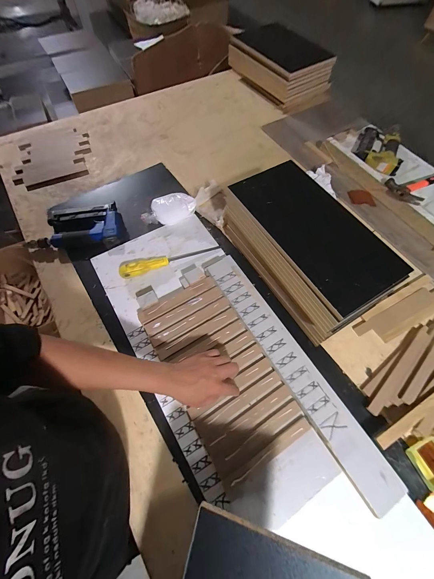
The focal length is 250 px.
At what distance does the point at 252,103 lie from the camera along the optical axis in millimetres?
973

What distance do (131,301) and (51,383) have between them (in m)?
0.261

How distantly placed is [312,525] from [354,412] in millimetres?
209

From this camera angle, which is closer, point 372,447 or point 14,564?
point 14,564

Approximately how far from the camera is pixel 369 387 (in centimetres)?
51.3

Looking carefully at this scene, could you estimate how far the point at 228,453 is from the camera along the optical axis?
0.422 metres

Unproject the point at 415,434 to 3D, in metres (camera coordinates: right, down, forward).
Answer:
(0.385, 0.281, 0.476)

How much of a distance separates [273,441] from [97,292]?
53.3 centimetres

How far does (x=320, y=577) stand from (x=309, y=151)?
984 mm

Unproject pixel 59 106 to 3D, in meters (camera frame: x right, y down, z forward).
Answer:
(-0.958, -1.114, 1.491)

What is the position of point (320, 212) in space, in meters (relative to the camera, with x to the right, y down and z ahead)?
(0.252, -0.187, 0.598)

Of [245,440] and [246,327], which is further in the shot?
[246,327]

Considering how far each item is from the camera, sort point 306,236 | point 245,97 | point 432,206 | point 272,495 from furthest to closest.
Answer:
point 245,97 > point 432,206 > point 306,236 > point 272,495

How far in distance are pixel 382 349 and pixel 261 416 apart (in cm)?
32.3

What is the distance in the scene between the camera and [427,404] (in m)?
0.473

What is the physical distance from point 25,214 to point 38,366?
0.571 metres

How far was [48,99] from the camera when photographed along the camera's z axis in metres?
1.547

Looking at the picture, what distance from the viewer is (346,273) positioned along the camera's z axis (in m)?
0.687

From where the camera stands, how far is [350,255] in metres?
0.659

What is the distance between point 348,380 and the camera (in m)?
0.523

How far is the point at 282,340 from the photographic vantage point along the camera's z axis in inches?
19.79

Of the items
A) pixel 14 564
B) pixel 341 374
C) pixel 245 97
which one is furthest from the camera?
pixel 245 97

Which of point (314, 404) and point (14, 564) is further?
point (314, 404)
